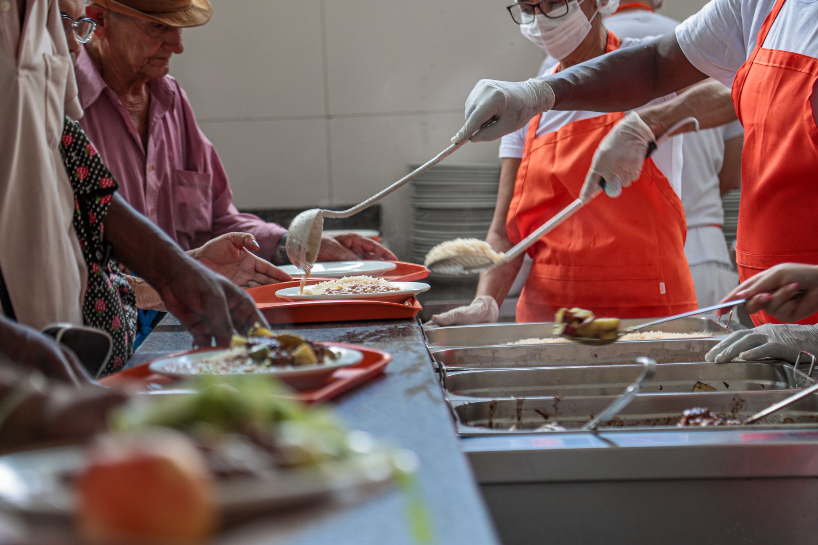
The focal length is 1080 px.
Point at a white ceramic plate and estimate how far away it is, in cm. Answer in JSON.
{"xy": [282, 373], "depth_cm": 109.5}
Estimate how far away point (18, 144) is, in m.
1.222
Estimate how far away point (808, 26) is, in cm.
158.5
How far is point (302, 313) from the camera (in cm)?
167.8
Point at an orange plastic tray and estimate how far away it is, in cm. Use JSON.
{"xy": [306, 396], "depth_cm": 110.0}
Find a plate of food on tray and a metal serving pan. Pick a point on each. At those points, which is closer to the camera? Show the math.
Plate of food on tray: at (263, 358), depth ≈ 115.8 cm
Metal serving pan: at (621, 381), depth ≈ 144.2 cm
Compare the depths: 115.8 < 144.2
Answer: plate of food on tray
